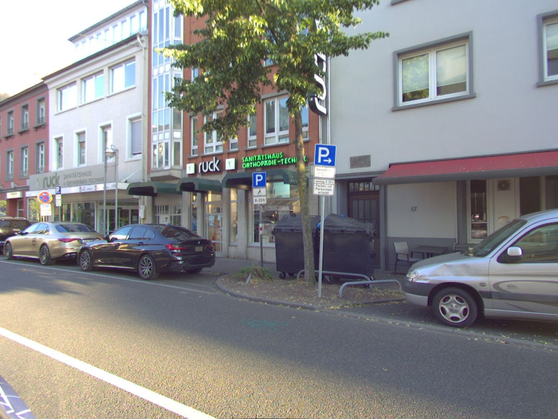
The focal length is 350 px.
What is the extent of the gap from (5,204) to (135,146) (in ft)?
57.3

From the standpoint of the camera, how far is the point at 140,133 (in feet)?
54.8

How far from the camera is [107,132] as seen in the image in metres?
18.4

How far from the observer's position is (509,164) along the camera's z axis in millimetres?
7547

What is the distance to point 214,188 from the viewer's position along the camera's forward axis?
13.1m

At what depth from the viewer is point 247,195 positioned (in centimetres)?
1290

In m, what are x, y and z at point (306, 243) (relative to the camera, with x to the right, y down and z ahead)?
(0.67, 0.79, 8.50)

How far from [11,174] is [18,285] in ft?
71.6

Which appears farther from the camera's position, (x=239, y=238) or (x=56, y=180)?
(x=56, y=180)

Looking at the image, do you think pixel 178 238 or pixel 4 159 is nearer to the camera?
pixel 178 238

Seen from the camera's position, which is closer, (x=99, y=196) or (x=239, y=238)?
(x=239, y=238)

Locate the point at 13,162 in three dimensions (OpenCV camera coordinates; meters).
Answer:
(-18.62, -3.22, 23.92)

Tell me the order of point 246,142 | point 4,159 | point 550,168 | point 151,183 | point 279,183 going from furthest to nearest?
point 4,159 > point 151,183 > point 246,142 > point 279,183 > point 550,168

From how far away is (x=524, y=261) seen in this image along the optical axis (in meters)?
4.60

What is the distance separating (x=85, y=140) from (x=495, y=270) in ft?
66.2

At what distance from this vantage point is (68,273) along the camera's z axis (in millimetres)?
9839

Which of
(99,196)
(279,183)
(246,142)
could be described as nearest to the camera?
(279,183)

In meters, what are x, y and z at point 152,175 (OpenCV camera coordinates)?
(-5.53, -1.47, 15.10)

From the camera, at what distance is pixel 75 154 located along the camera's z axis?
1954 centimetres

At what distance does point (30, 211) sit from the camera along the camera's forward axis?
22.9 meters

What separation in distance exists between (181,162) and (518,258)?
41.5ft

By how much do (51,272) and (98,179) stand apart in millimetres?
6848

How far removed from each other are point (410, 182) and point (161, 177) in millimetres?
10610
